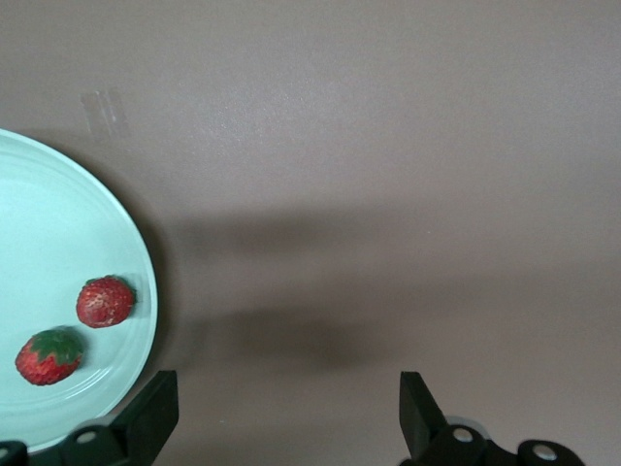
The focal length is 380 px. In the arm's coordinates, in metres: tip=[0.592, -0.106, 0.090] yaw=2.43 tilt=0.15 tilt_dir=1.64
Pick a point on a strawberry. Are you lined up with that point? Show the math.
Strawberry: at (50, 356)
Where the gripper would land: (283, 301)
Offset right in the image ≈ -0.139 m
Offset up in the image ≈ -0.017 m
Image right, in the arm's axes = (cos(yaw), sin(yaw)) = (cos(2.43), sin(2.43)) = (-0.757, 0.653)
Image up, in the arm's axes = (-sin(yaw), cos(yaw)) = (-0.653, -0.757)
Move = offset right × image right + offset up × image up = -0.139 × (-0.757, 0.653) + (-0.017) × (-0.653, -0.757) = (0.116, -0.078) m
New position = tip + move = (0.592, -0.106) + (0.116, -0.078) = (0.708, -0.184) m
Length of the move = √(0.116² + (-0.078)²) = 0.140 m
Lined up (within 0.02 m)? 0.140 ≥ 0.02, so no
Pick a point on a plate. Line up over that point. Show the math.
Plate: at (68, 233)
Where the gripper would land: (283, 301)
Offset right in the image ≈ -0.132 m
Offset up in the image ≈ 0.052 m
Image right, in the arm's axes = (cos(yaw), sin(yaw)) = (cos(2.43), sin(2.43)) = (-0.757, 0.653)
Image up, in the arm's axes = (-sin(yaw), cos(yaw)) = (-0.653, -0.757)
Move = offset right × image right + offset up × image up = -0.132 × (-0.757, 0.653) + 0.052 × (-0.653, -0.757) = (0.066, -0.126) m
New position = tip + move = (0.592, -0.106) + (0.066, -0.126) = (0.658, -0.232) m
Length of the move = √(0.066² + (-0.126)²) = 0.142 m
Lined up before the move (within 0.02 m)? 0.142 ≥ 0.02, so no
